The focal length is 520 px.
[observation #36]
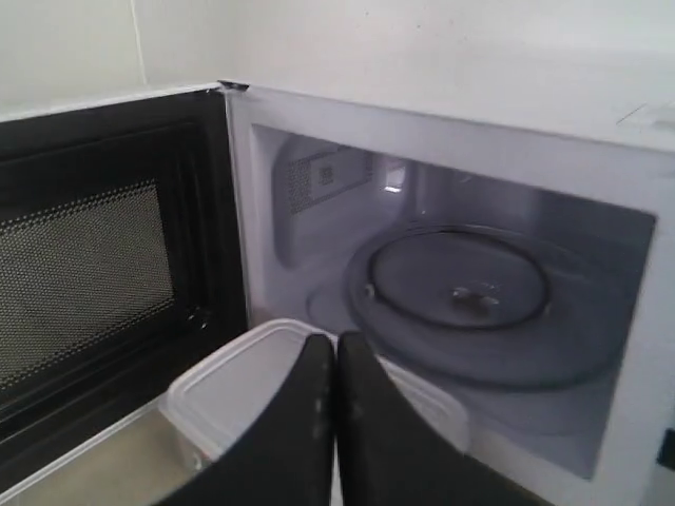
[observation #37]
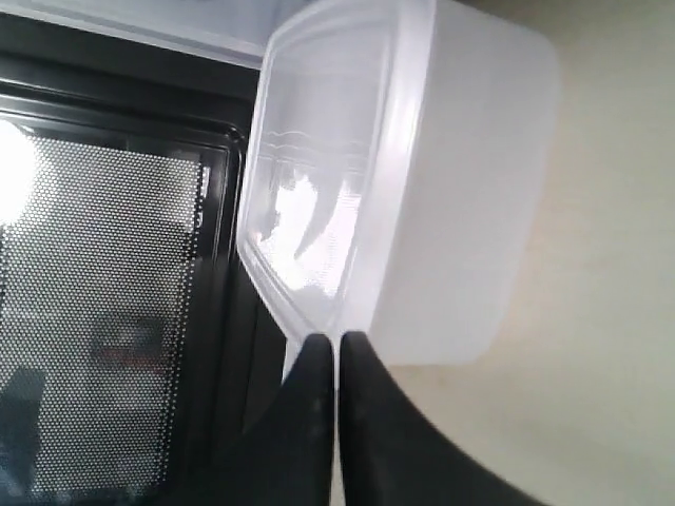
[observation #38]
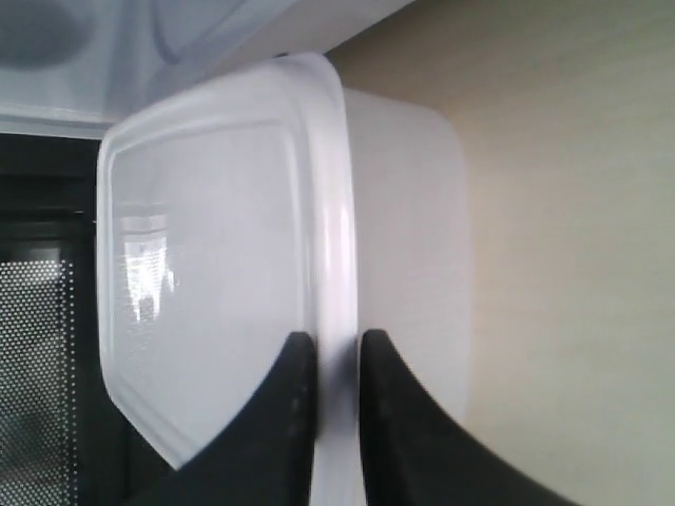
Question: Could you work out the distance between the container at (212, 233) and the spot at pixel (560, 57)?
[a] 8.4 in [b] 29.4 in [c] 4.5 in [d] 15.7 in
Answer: c

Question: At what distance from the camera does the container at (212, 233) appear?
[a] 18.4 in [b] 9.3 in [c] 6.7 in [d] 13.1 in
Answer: c

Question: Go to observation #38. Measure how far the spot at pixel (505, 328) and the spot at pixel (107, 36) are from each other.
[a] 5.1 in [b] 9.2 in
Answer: b

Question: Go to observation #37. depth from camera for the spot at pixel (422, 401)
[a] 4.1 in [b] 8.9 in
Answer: b

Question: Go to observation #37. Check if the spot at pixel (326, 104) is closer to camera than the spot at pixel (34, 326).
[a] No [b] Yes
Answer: b

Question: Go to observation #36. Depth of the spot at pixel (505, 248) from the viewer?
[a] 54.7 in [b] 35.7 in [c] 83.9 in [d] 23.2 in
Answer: d

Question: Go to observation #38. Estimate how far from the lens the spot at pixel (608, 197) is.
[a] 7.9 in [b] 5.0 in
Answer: b

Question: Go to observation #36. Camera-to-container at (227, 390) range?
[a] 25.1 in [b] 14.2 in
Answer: b

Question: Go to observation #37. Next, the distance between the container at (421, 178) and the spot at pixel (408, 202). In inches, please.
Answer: 0.3 in

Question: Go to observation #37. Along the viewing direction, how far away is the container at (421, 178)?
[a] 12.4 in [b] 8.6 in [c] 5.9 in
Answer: c

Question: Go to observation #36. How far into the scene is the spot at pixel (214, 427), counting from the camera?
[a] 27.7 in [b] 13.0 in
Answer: b

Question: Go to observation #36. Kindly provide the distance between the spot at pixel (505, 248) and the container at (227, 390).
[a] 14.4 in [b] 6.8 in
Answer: a

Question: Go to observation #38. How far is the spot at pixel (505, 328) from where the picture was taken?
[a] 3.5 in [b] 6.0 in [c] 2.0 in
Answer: b

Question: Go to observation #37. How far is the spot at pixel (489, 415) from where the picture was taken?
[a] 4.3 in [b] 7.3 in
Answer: b

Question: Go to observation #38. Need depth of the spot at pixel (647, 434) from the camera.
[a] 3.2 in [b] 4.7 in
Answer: b

